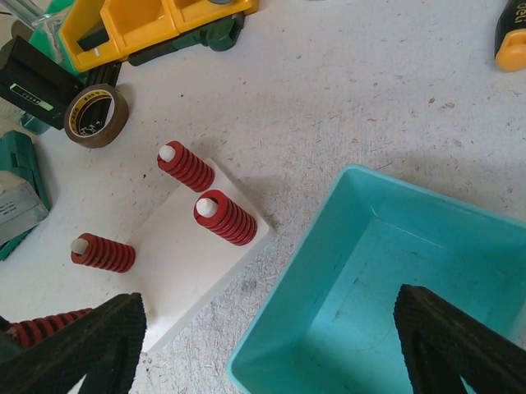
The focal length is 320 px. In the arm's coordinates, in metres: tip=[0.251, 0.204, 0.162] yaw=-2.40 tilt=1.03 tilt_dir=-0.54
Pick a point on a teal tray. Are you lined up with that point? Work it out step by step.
Teal tray: pixel (322, 336)
Spot straight below the gripper: (364, 339)
Gap right in the picture ≈ -0.028 m
Gap up in the picture ≈ 0.003 m
Picture right, in the arm's axes = (cos(yaw), sin(yaw)) = (cos(-2.40), sin(-2.40)) = (-0.737, -0.675)
Picture up, in the arm's axes = (-sin(yaw), cos(yaw)) = (0.675, -0.737)
Move = gap right · picture right + gap up · picture up = -0.028 · (-0.737, -0.675) + 0.003 · (0.675, -0.737) = (0.023, 0.017) m
Target = tip + move = (0.251, 0.204) + (0.023, 0.017) = (0.274, 0.221) m
Length of the move = √(0.023² + 0.017²) = 0.029 m
Lined up (within 0.02 m)? 0.029 ≥ 0.02, so no
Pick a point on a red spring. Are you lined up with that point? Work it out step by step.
Red spring: pixel (185, 167)
Spot straight below the gripper: (364, 339)
Gap right in the picture ≈ -0.128 m
Gap up in the picture ≈ 0.144 m
Picture right, in the arm's axes = (cos(yaw), sin(yaw)) = (cos(-2.40), sin(-2.40)) = (-0.737, -0.675)
Picture up, in the arm's axes = (-sin(yaw), cos(yaw)) = (0.675, -0.737)
Move = gap right · picture right + gap up · picture up = -0.128 · (-0.737, -0.675) + 0.144 · (0.675, -0.737) = (0.192, -0.020) m
Target = tip + move = (0.251, 0.204) + (0.192, -0.020) = (0.443, 0.184) m
Length of the move = √(0.192² + (-0.020)²) = 0.193 m
Lined up (within 0.02 m)? 0.193 ≥ 0.02, so no
